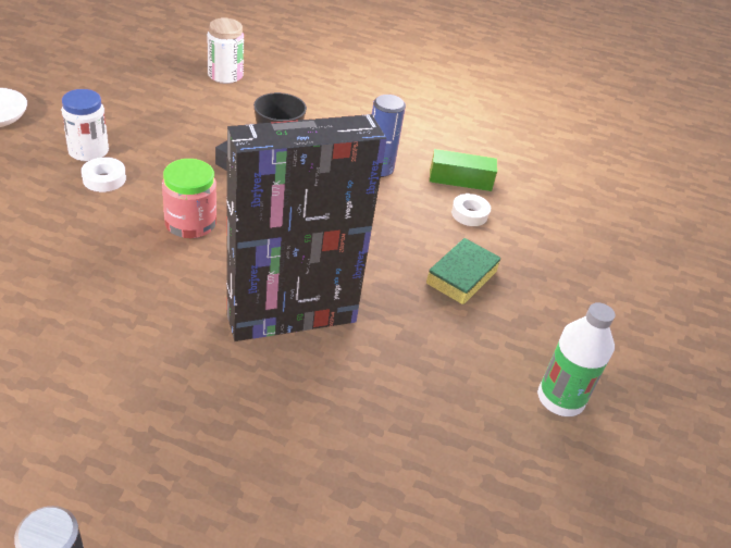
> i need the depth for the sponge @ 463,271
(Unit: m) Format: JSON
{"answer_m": 1.14}
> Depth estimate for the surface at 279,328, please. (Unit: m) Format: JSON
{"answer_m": 1.04}
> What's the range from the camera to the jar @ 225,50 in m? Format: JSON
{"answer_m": 1.45}
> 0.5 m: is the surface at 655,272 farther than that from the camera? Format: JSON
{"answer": true}
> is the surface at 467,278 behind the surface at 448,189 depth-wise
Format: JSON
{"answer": false}
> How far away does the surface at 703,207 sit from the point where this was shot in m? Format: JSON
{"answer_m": 1.39}
